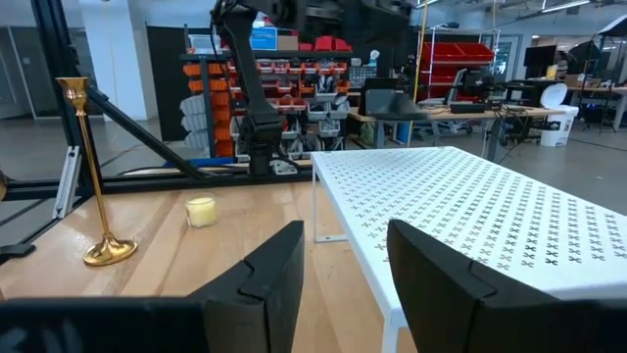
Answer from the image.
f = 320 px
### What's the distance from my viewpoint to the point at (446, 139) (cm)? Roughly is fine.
about 404 cm

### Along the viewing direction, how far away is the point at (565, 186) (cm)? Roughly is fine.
about 302 cm

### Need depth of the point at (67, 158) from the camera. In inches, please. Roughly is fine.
about 25 in

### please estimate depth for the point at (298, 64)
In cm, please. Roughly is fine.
about 238 cm

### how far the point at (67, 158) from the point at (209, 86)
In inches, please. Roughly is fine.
about 91 in

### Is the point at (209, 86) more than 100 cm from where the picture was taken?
yes

